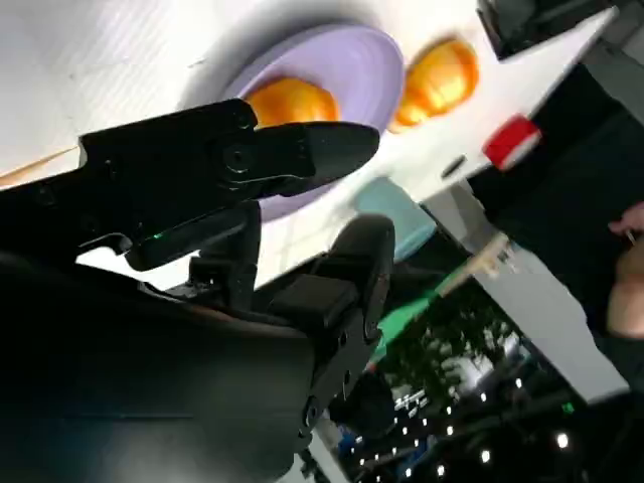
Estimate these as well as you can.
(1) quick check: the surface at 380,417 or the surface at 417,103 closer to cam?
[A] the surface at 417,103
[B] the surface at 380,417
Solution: [A] the surface at 417,103
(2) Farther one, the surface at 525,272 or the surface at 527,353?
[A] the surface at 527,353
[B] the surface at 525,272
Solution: [A] the surface at 527,353
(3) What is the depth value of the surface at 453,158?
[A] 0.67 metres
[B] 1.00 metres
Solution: [A] 0.67 metres
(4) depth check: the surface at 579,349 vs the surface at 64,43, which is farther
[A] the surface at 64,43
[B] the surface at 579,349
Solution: [B] the surface at 579,349
